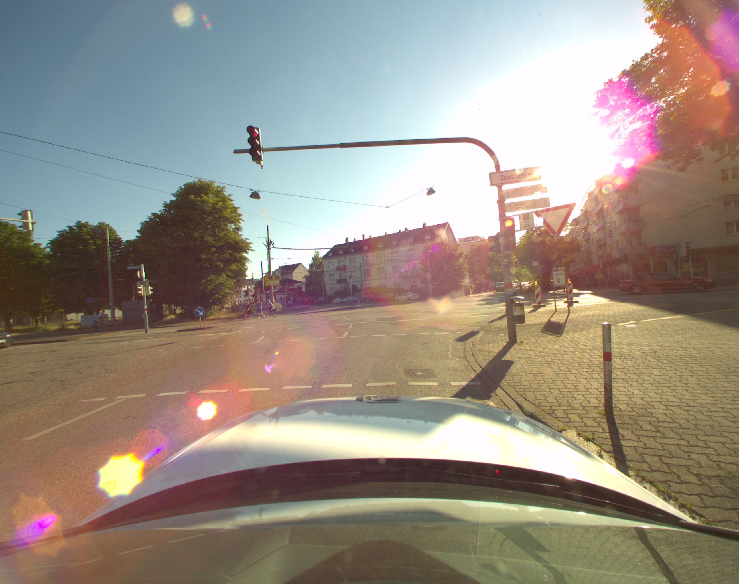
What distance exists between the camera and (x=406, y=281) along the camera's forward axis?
69.1 metres

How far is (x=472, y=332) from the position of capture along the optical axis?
906 centimetres

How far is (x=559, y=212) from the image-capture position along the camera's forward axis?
250 inches

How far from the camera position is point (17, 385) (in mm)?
6589

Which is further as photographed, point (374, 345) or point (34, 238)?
point (34, 238)

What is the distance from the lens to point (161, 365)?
7.17 metres

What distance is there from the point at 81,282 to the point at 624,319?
2177 inches

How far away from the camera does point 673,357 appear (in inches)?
180

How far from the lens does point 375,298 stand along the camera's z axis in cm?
5133

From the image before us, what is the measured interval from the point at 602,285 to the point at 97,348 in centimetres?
4545

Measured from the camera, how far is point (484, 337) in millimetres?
7970

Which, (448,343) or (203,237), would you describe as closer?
(448,343)

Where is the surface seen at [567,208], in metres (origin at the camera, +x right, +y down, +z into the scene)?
(4.36, -1.83, 6.26)

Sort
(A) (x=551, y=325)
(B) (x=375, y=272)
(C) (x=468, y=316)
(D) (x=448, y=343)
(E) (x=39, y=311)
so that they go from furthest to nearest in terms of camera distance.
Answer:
(B) (x=375, y=272), (E) (x=39, y=311), (C) (x=468, y=316), (A) (x=551, y=325), (D) (x=448, y=343)

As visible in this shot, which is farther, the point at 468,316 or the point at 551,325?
the point at 468,316

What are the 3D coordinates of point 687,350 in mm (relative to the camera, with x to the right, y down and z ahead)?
(5400, 1032, 4777)

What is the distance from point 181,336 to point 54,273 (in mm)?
36658

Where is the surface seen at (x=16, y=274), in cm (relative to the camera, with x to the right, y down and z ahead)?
(-4412, -193, 3405)

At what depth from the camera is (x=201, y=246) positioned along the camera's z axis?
29185 mm

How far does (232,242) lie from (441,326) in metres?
29.4

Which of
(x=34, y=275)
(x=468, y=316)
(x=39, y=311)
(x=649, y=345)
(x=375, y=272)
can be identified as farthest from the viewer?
(x=375, y=272)

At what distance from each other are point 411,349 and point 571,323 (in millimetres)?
5395

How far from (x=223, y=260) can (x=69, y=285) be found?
22.1m
